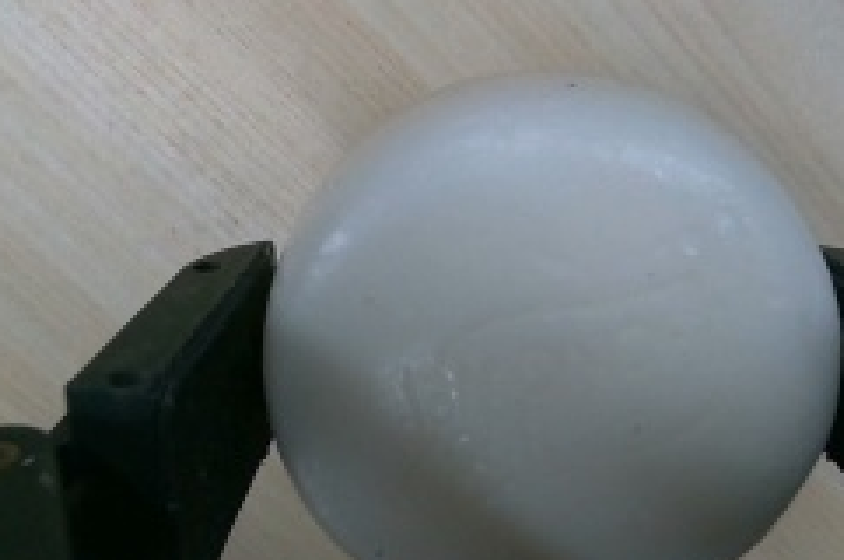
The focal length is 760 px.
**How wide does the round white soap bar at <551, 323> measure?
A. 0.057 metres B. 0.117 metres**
A

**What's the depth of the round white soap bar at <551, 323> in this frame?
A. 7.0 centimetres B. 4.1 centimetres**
A

